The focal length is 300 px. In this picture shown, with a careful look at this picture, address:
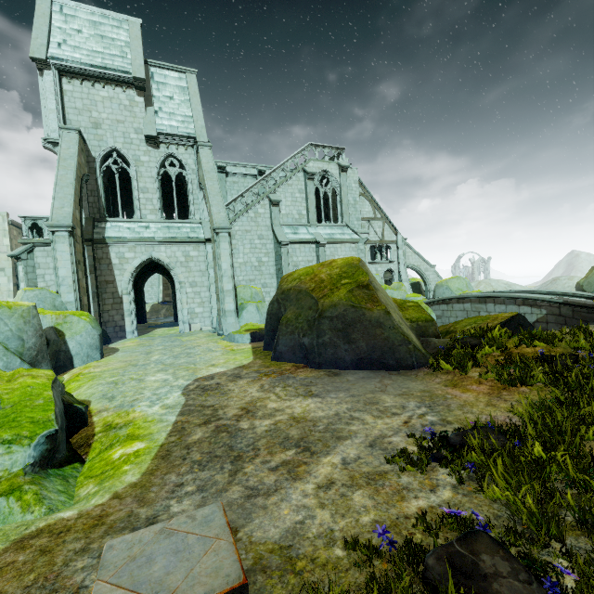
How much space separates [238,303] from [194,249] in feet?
16.1

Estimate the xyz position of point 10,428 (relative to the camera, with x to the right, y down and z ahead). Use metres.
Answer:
(-3.88, 1.78, 4.02)

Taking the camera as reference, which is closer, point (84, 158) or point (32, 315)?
point (32, 315)

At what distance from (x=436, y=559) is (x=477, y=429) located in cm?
224

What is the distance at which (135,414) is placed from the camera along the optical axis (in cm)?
607

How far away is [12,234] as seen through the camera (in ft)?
114

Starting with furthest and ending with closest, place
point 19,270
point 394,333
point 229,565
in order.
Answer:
point 19,270 > point 394,333 > point 229,565

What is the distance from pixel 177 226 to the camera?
62.5 feet

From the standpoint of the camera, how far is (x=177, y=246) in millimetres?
18734

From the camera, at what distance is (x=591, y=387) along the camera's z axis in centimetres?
477

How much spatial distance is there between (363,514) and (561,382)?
4212mm

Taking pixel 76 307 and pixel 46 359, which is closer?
pixel 46 359

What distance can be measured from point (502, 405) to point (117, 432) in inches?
268

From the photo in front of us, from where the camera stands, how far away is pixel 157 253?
59.7ft

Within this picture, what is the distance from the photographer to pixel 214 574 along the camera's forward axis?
214 cm

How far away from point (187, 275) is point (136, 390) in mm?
12335

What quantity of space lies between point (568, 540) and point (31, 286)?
22146 mm

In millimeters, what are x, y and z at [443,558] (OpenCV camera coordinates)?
(1012, 1809, 2057)

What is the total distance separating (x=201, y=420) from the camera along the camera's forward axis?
5.49 meters

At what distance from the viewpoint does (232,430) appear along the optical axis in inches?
198

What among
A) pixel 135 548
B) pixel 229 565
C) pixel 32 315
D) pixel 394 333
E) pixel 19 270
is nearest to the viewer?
pixel 229 565

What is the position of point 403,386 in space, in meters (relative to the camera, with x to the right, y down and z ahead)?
(2.31, 1.95, 6.45)
